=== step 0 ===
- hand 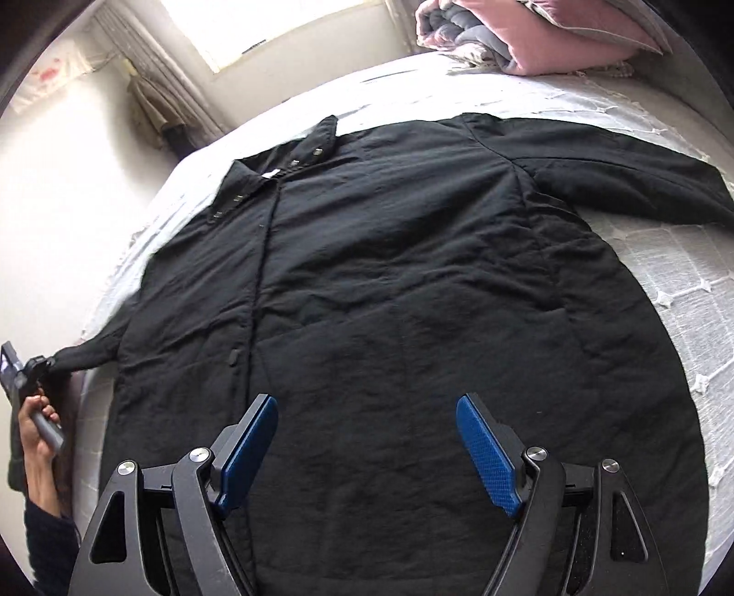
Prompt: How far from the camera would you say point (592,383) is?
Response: 11.6 centimetres

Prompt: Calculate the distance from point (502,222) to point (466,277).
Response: 5.6 centimetres

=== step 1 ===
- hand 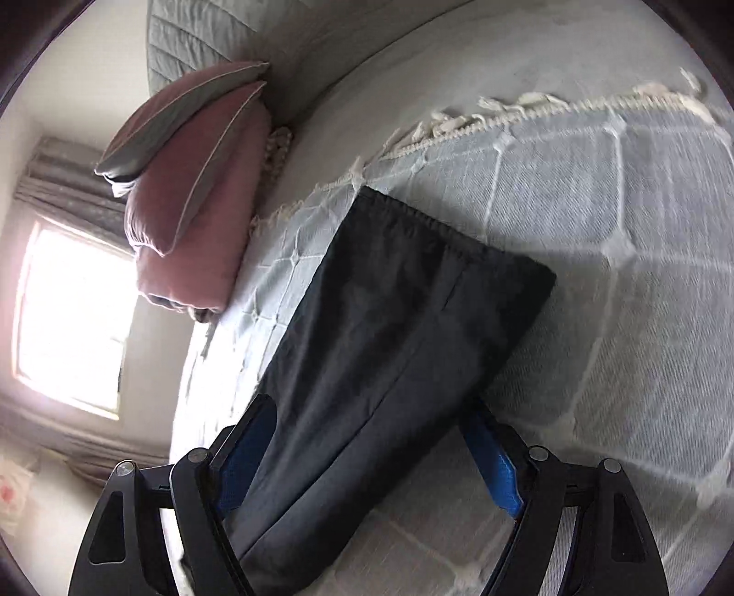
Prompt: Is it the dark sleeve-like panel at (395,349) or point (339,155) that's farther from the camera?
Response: point (339,155)

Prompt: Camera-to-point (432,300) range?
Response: 13.4 centimetres

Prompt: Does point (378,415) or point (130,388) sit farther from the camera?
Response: point (130,388)

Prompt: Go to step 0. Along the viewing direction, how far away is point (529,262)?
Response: 16.6 centimetres

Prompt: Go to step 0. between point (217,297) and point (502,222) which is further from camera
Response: point (217,297)

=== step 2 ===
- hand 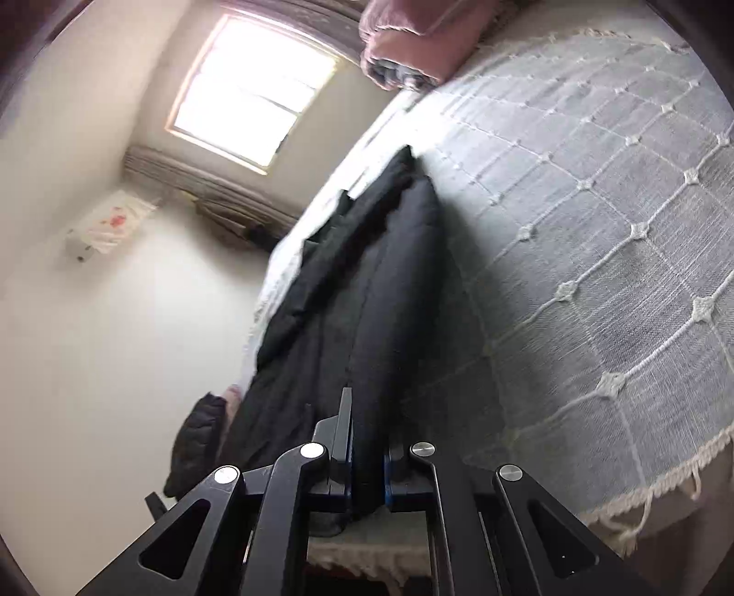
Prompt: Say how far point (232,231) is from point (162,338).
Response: 120.1 centimetres

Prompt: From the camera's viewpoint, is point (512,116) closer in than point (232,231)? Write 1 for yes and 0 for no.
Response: 1

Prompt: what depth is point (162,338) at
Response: 160.9 centimetres

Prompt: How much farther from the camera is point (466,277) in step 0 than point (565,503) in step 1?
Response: 12.6 centimetres

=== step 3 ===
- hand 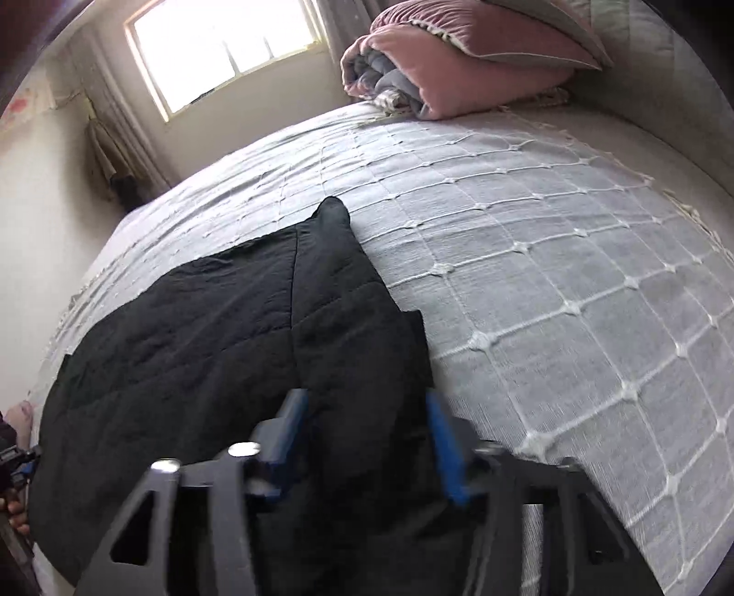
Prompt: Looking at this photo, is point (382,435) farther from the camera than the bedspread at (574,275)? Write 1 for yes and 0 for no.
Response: 0

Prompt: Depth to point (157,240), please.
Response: 50.7 centimetres

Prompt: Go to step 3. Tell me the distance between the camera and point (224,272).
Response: 24.3 centimetres

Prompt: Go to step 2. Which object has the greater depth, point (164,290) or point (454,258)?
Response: point (164,290)

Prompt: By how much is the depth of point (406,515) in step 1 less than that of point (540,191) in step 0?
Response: 7.0 centimetres

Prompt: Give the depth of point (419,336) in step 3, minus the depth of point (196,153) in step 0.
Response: -99.2 centimetres

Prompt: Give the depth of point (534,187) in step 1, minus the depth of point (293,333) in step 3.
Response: -4.9 centimetres

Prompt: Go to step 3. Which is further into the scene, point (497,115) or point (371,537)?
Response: point (497,115)

